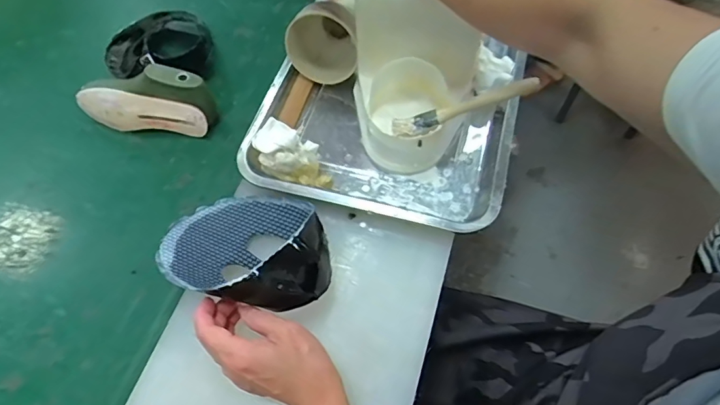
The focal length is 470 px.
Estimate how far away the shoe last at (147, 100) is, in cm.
61.0
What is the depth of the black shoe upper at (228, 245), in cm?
46.1
